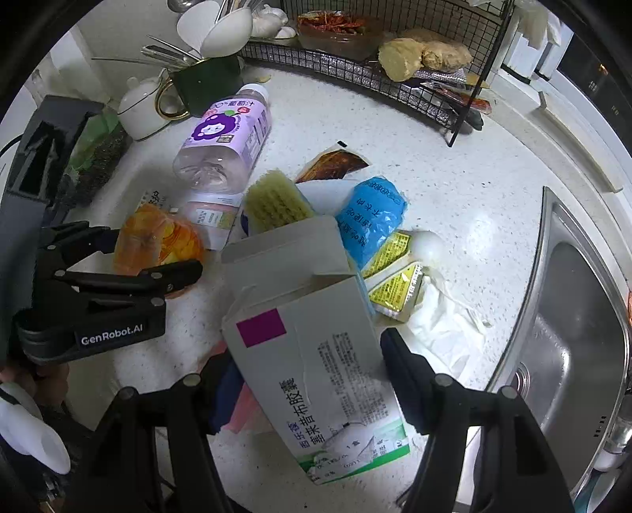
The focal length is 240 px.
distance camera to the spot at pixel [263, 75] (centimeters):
28.3
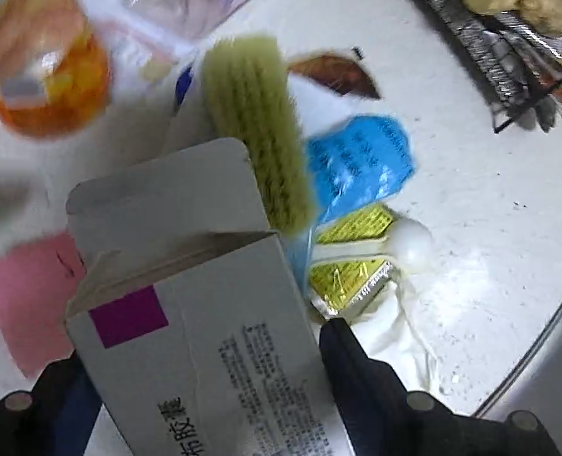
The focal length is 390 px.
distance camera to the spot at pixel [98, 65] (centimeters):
16.2
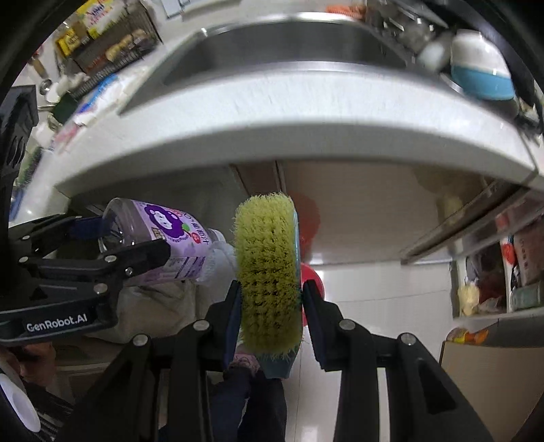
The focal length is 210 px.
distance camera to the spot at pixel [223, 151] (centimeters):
20.5
